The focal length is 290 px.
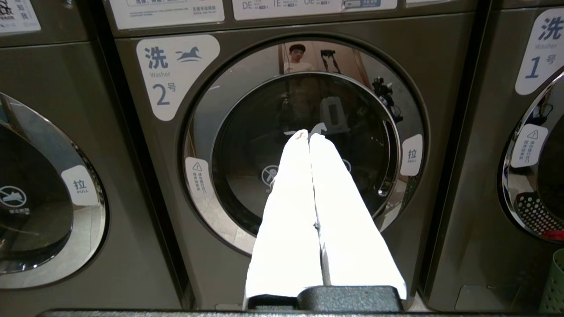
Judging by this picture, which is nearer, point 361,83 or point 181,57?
point 181,57

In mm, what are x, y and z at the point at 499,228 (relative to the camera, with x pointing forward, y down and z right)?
(728, 171, 547)

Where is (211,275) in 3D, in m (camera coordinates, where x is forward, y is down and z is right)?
(0.776, 0.306, -0.192)

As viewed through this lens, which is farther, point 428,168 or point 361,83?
point 428,168

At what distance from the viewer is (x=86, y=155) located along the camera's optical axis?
0.613 meters

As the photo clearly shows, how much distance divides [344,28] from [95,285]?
0.876m

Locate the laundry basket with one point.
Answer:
(556, 282)

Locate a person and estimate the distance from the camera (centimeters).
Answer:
(297, 54), 53.1 centimeters

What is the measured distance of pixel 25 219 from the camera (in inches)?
26.73

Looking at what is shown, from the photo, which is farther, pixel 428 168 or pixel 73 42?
pixel 428 168

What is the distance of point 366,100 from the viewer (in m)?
0.585

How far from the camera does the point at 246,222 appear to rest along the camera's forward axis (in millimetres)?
693

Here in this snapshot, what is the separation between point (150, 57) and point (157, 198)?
356 millimetres

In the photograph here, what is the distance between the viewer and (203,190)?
644mm

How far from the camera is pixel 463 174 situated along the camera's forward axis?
68.9cm

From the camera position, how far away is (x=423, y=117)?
0.611 meters

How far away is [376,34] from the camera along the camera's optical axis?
1.705 feet

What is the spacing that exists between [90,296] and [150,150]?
0.490 meters

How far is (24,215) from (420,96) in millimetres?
923
